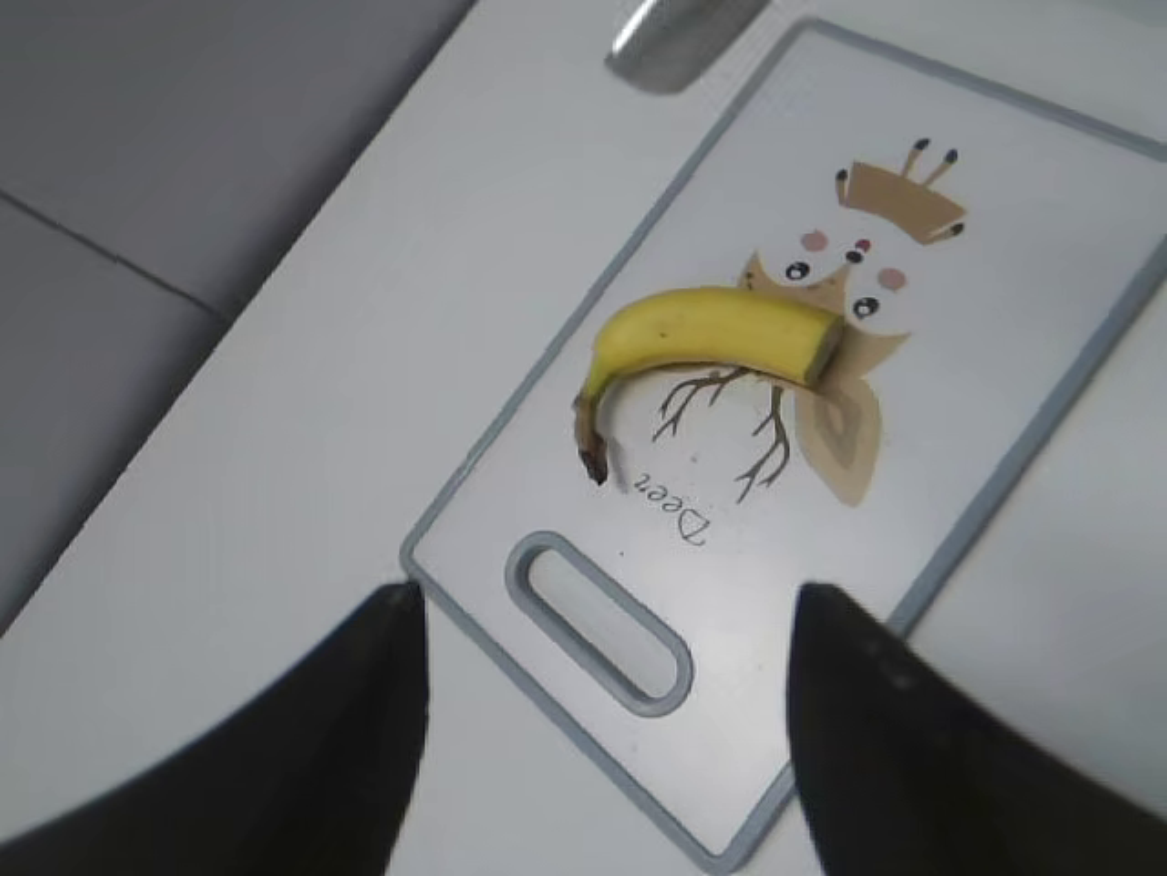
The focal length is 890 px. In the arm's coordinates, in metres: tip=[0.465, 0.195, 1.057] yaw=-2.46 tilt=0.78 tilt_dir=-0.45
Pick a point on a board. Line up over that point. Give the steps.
Board: at (1020, 311)
Spot straight below the gripper: (865, 702)
Offset right in the image: about 0.079 m
Offset up in the image: about 0.161 m
Image right, in the arm's axes = (cos(yaw), sin(yaw)) = (cos(-2.46), sin(-2.46)) = (-0.777, -0.630)
Image up, in the arm's axes = (-sin(yaw), cos(yaw)) = (0.630, -0.777)
Move = offset right * image right + offset up * image up = 0.079 * (-0.777, -0.630) + 0.161 * (0.630, -0.777) = (0.040, -0.175) m
Goal = tip + move = (0.465, 0.195) + (0.040, -0.175) = (0.505, 0.020) m
Distance to move = sqrt(0.040^2 + (-0.175)^2) = 0.180 m
Lined up to begin with (within 0.02 m)? 0.180 >= 0.02, so no
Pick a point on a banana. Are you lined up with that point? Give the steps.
Banana: at (704, 338)
Spot straight below the gripper: (865, 702)
Offset right in the image: about -0.053 m
Offset up in the image: about 0.157 m
Image right, in the arm's axes = (cos(yaw), sin(yaw)) = (cos(-2.46), sin(-2.46)) = (-0.777, -0.630)
Image up, in the arm's axes = (-sin(yaw), cos(yaw)) = (0.630, -0.777)
Move = offset right * image right + offset up * image up = -0.053 * (-0.777, -0.630) + 0.157 * (0.630, -0.777) = (0.140, -0.089) m
Goal = tip + move = (0.465, 0.195) + (0.140, -0.089) = (0.605, 0.106) m
Distance to move = sqrt(0.140^2 + (-0.089)^2) = 0.166 m
Lined up (within 0.02 m)? 0.166 >= 0.02, so no
